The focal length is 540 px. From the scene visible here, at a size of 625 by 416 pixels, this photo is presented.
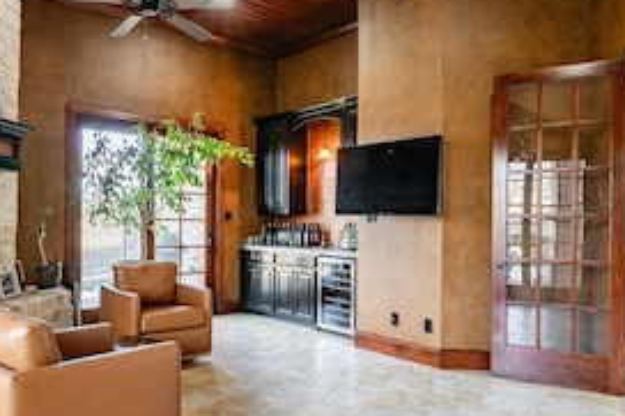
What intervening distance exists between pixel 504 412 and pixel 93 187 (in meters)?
4.48

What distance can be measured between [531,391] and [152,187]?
4.02 meters

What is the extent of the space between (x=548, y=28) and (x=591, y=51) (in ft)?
1.26

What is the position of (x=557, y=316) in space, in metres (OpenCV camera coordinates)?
(1.84, 0.82, 4.21)

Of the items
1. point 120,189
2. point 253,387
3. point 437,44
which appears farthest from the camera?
point 120,189

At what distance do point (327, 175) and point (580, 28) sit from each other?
3356 mm

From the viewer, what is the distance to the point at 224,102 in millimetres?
7016

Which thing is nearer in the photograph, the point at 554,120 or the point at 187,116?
the point at 554,120

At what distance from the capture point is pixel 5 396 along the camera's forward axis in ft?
6.87

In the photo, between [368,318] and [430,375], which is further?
[368,318]

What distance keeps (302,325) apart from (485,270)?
95.4 inches

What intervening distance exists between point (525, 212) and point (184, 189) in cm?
401

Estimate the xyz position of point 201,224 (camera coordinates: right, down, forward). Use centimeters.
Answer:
(-144, 21, 685)

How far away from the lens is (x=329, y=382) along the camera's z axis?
410cm

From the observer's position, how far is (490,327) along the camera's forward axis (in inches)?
177

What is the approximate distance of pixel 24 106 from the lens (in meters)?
5.33

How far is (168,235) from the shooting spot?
660 centimetres

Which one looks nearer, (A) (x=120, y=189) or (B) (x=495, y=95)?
(B) (x=495, y=95)

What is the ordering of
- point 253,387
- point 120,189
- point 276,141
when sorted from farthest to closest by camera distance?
point 276,141
point 120,189
point 253,387

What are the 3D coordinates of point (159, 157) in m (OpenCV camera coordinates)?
(-1.62, -0.53, 5.63)

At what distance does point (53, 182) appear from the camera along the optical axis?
5.54 metres

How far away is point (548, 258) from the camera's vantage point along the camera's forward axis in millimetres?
4274

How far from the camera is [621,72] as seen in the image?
13.1ft
